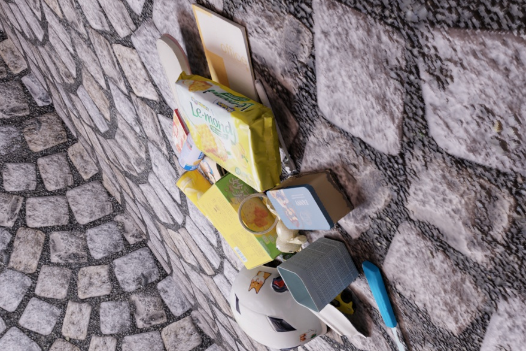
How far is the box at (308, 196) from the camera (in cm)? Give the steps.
Edge pixels: (281, 220), (339, 184)
Real size parallel to the image plane ≈ 11.7 cm
Size in pixels = √((339 - 281)² + (220 - 184)²) = 68 px
Focal length ≈ 550 px
Distance = focal length × real size / size in pixels = 550 × 11.7 / 68 = 94.6 cm
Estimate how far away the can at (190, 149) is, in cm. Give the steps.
Edge pixels: (190, 133), (187, 170)
Real size parallel to the image plane ≈ 8.7 cm
Size in pixels = √((190 - 187)² + (170 - 133)²) = 37 px
Distance = focal length × real size / size in pixels = 550 × 8.7 / 37 = 129.3 cm
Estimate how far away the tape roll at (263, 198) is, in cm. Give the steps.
Edge pixels: (246, 196), (267, 233)
Real size parallel to the image plane ≈ 8.9 cm
Size in pixels = √((267 - 246)² + (233 - 196)²) = 43 px
Distance = focal length × real size / size in pixels = 550 × 8.9 / 43 = 113.8 cm
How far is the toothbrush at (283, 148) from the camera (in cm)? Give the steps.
Edge pixels: (254, 81), (292, 175)
Real size parallel to the image plane ≈ 17.3 cm
Size in pixels = √((292 - 254)² + (175 - 81)²) = 101 px
Distance = focal length × real size / size in pixels = 550 × 17.3 / 101 = 94.2 cm
